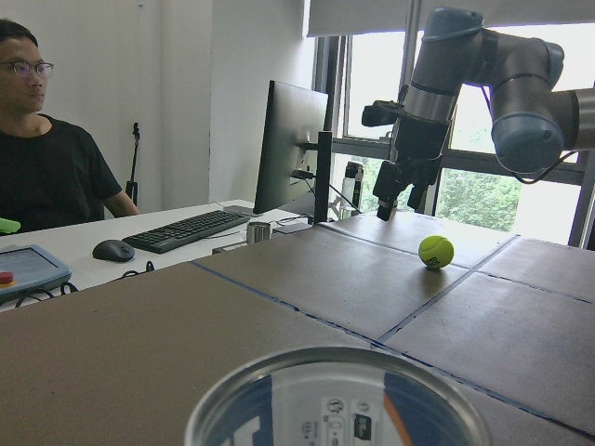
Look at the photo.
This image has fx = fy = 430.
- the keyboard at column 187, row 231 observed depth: 50 inches.
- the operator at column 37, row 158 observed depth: 52 inches.
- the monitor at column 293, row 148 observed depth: 46 inches.
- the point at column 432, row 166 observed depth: 27 inches.
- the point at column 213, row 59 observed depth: 90 inches.
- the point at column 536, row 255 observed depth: 40 inches.
